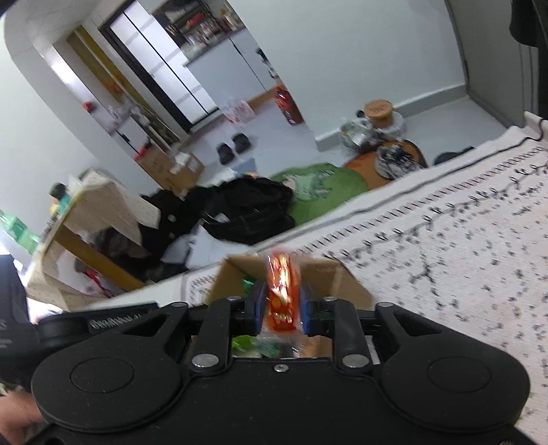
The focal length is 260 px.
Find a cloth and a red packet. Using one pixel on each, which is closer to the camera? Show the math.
Cloth: pixel (445, 239), depth: about 25.0 cm
Red packet: pixel (282, 290), depth: about 12.5 cm
Compare the depths: 12.5 < 25.0
Closer: red packet
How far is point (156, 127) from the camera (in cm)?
261.2
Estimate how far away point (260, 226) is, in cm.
98.8
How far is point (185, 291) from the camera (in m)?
0.447
